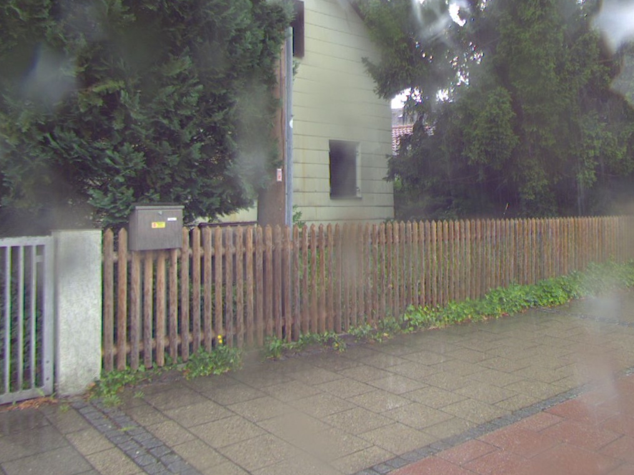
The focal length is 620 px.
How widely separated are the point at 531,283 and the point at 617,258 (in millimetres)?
2398

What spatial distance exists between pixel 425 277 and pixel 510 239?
4.52 ft

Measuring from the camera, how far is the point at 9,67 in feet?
14.1

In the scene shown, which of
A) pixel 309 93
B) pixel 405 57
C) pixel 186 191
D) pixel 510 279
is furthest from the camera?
pixel 309 93

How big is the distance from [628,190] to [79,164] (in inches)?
476

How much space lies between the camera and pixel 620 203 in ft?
39.9

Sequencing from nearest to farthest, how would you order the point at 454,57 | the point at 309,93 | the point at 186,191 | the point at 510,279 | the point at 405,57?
the point at 186,191 < the point at 510,279 < the point at 405,57 < the point at 454,57 < the point at 309,93

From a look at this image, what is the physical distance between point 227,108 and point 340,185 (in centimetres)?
767

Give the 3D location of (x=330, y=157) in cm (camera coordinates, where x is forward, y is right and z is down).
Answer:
(1231, 27, -154)

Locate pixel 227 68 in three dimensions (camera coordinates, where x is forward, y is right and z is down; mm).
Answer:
(4931, -717, -1311)

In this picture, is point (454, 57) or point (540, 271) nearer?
point (540, 271)

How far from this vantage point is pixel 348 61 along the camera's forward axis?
1252 cm

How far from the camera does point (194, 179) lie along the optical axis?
6046mm

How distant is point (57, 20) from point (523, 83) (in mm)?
6403

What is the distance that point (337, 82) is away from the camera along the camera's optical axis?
12.4m

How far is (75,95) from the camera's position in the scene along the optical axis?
16.6 feet

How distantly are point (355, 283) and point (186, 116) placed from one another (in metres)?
2.95

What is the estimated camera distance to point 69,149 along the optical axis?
4.44m

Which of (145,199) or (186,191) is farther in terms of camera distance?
(186,191)

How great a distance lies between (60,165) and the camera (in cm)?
474

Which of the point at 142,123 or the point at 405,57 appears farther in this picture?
the point at 405,57

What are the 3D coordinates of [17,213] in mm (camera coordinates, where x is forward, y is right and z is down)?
(5684, -2681, -217)

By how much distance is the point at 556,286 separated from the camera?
790cm
